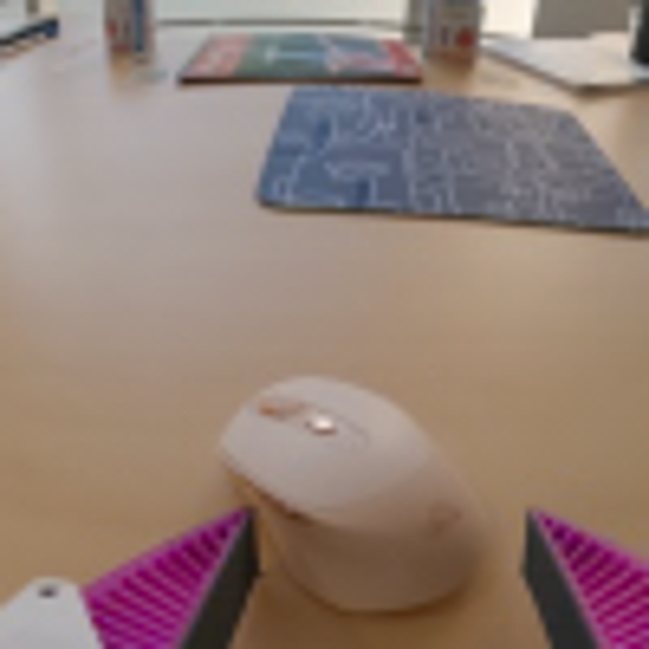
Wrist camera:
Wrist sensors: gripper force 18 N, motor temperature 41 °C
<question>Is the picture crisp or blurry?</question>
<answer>The picture is blurry, with fine details smeared out.</answer>
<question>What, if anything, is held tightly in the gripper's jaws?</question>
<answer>Nothing appears to be held tightly, as the jaws are open on either side of a computer mouse.</answer>
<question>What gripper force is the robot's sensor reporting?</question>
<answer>18 N</answer>
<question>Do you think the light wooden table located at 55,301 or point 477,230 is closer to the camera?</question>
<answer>Should be the light wooden table located at 55,301.</answer>
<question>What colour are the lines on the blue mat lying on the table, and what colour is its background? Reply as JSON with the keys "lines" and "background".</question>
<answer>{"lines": "white", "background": "blue"}</answer>
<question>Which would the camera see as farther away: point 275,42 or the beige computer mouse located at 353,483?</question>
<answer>The more distant is point 275,42.</answer>
